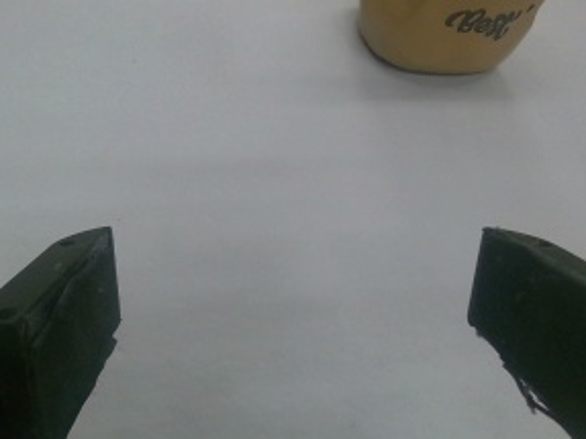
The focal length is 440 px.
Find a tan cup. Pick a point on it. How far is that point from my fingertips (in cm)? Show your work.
Where the fingertips would meet: at (287, 274), depth ≈ 11.4 cm
Tan cup: at (433, 35), depth ≈ 20.2 cm
Ahead = object depth − fingertip depth = 20.2 − 11.4 = 8.8 cm
Right of the fingertips ≈ 7.5 cm
Down from the fingertips ≈ -10.3 cm
Distance = √(ahead² + right² + down²) = √(8.8² + 7.5² + (-10.3)²) = 15.5 cm
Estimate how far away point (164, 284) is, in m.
0.149
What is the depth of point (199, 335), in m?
0.141
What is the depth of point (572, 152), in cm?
21.0
